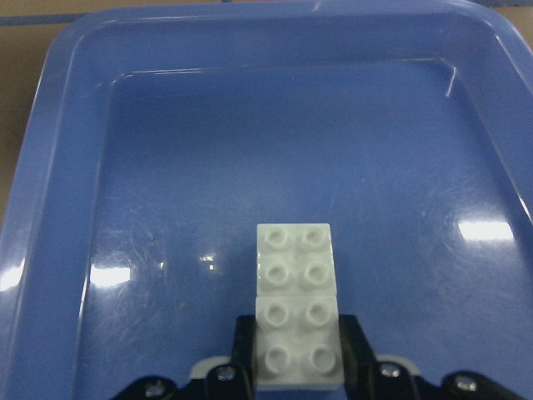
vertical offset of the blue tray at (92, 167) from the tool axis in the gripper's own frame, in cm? up 7.0 cm
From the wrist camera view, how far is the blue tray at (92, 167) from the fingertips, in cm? 13.6 cm
